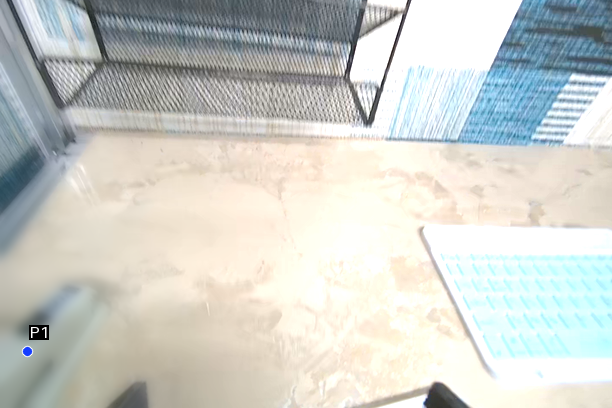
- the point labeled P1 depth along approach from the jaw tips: 1.9 inches
